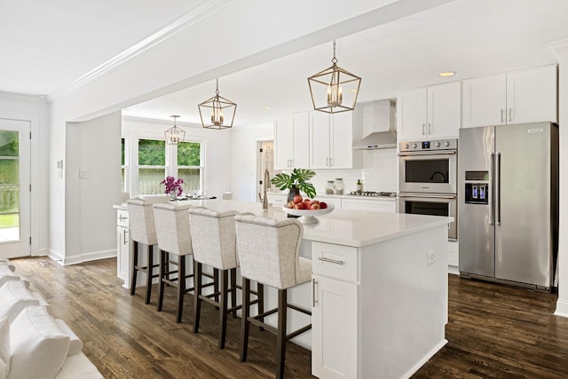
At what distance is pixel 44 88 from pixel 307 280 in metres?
4.96

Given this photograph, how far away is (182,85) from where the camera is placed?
3.29m

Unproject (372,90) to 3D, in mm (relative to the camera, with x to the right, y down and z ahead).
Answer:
(1226, -1380, 5262)

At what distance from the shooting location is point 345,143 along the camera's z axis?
6.34 m

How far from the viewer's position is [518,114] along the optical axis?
4246mm

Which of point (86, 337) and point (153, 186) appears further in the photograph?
point (153, 186)

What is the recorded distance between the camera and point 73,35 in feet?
10.8

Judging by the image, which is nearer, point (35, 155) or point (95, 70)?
point (95, 70)

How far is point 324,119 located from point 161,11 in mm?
4122

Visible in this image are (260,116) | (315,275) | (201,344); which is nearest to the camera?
(315,275)

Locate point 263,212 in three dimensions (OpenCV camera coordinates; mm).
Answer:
(-189, 210, 3443)

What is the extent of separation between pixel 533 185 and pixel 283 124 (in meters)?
4.38

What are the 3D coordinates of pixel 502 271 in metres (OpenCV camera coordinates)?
(2.49, 0.93, 4.32)

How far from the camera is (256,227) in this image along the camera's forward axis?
240cm

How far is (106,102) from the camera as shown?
4270 mm

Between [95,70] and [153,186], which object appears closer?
[95,70]

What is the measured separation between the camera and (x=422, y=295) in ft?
8.46

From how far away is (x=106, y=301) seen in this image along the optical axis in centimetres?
383

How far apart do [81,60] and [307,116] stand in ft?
12.6

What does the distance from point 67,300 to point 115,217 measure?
223 centimetres

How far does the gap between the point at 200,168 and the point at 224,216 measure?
641 centimetres

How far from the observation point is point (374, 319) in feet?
7.00

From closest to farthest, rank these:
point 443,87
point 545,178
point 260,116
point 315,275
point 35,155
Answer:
point 315,275 → point 545,178 → point 443,87 → point 35,155 → point 260,116
